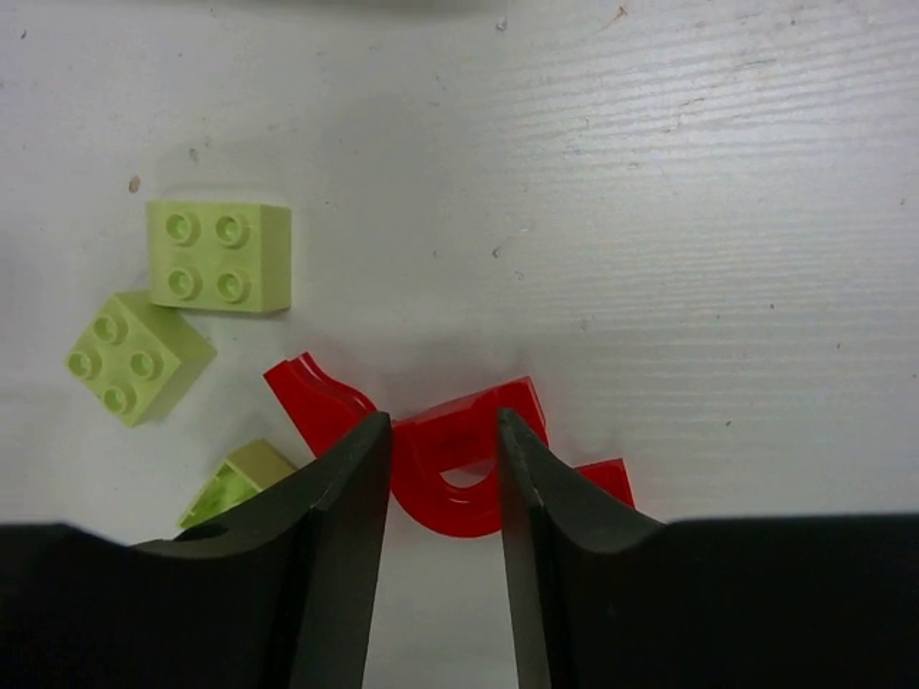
Operator: Which of right or left would make the claim 'the square lime brick near (256, 465) isn't on the gripper's ___' a lie, judging by the camera view?
a) left b) right
Robot: a) left
Operator: In a coordinate system for this image where y increases upward, would the lime green lego near (138, 355) get a higher y value than the square lime brick near (256, 465)?
a) no b) yes
Robot: b) yes
Operator: Gripper yanks the lime green lego near (138, 355) sideways, camera view: which way does it go, left or right?
a) right b) left
Robot: a) right
Operator: If the gripper shifted slightly left, as seen from its camera, would its distance to the lime green lego near (138, 355) become smaller or larger?
a) smaller b) larger
Robot: a) smaller
